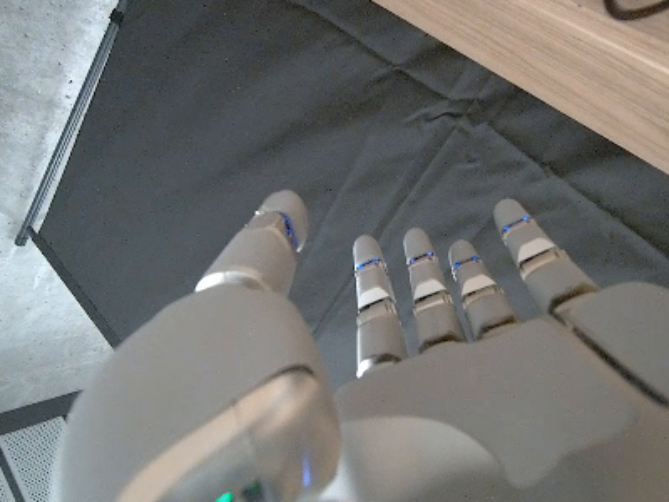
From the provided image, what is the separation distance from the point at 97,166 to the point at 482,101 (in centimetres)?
84.9

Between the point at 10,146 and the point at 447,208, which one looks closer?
the point at 447,208

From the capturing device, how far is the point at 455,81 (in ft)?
1.559

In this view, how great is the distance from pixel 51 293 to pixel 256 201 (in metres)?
0.945

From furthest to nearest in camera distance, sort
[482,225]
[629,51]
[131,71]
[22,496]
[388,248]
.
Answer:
1. [22,496]
2. [131,71]
3. [388,248]
4. [482,225]
5. [629,51]

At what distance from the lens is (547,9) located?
25.3 centimetres

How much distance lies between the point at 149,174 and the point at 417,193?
1.906 feet

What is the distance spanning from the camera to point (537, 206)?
0.430 m

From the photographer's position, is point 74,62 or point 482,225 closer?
point 482,225

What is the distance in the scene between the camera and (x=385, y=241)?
0.543 metres

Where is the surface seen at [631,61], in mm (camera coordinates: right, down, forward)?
(203, -119, 235)

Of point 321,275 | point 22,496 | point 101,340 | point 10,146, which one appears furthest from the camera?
point 101,340

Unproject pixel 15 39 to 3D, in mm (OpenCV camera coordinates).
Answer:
(-643, -396, 842)

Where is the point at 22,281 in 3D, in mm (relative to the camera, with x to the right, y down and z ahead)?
(-873, 82, 1157)

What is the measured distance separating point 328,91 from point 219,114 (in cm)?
23.4

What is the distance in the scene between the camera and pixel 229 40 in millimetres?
692

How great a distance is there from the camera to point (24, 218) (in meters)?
1.057

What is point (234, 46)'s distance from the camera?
2.249ft

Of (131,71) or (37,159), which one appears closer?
(131,71)

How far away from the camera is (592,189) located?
397 mm

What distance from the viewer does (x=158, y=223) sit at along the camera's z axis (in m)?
0.805

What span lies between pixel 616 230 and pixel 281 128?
499 mm

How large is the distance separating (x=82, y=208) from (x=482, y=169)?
0.914 meters
